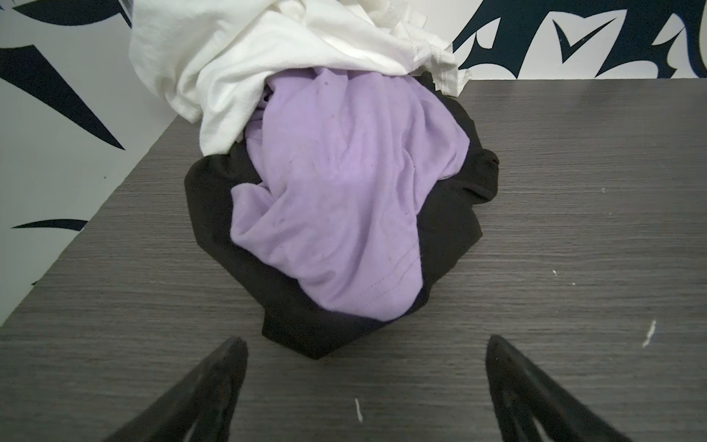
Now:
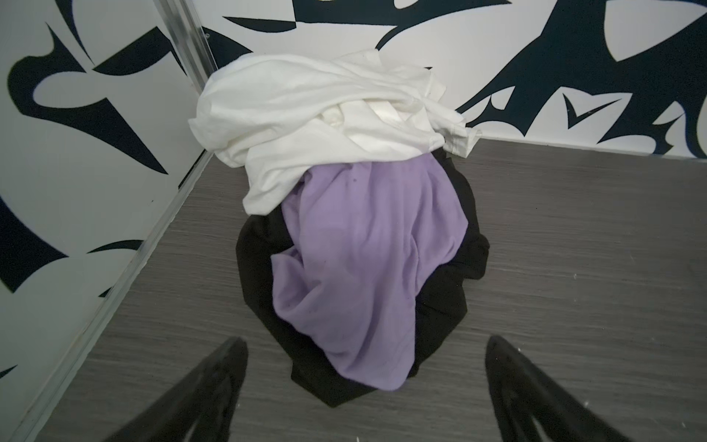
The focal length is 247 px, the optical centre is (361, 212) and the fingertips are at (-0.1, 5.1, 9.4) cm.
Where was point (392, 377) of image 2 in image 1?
[394, 300]
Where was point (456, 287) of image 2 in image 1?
[465, 205]
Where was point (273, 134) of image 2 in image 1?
[223, 41]
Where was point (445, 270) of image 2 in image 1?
[449, 186]
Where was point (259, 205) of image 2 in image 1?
[217, 141]
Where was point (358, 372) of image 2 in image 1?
[346, 300]
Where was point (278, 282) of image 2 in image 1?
[238, 211]
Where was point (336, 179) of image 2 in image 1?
[304, 88]
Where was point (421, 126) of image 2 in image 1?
[401, 36]
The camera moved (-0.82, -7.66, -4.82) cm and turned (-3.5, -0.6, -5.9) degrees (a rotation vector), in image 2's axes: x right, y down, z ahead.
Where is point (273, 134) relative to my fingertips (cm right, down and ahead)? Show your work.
Same point in image 1: (223, 41)
Lens distortion: small
Without the rotation = (223, 41) rotated by (3.5, 0.6, 5.9) degrees = (240, 5)
Disparity in y = 5 − 134 = -129 px
Pixels from centre = 5 − 212 = -207 px
Depth = (focal length × move down − pixels from centre × move ahead) / disparity = (247 × (-7.66) − (-207) × (-4.82)) / (-129) = (-1892.02 − 997.74) / (-129) = -2889.76 / (-129) = 22.4 cm
Right of the camera ≈ -8.1 cm
Down from the camera ≈ -6.5 cm
From the fingertips = (right, down, depth) − fingertips = (-8.1, -6.5, 22.4) − (-0.1, 5.1, 9.4) = (-8.0, -11.6, 13.0) cm
Between the fingers? no
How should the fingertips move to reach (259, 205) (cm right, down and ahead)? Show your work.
Same point in image 1: (217, 141)
Lens distortion: small
Without the rotation = (217, 141) rotated by (3.5, 0.6, 5.9) degrees = (226, 110)
Disparity in y = 110 − 205 = -95 px
Pixels from centre = 110 − 212 = -102 px
Depth = (focal length × move down − pixels from centre × move ahead) / disparity = (247 × (-7.66) − (-102) × (-4.82)) / (-95) = (-1892.02 − 491.64) / (-95) = -2383.66 / (-95) = 25.1 cm
Right of the camera ≈ -10.5 cm
Down from the camera ≈ -0.6 cm
From the fingertips = (right, down, depth) − fingertips = (-10.5, -0.6, 25.1) − (-0.1, 5.1, 9.4) = (-10.4, -5.7, 15.7) cm
Between the fingers? no
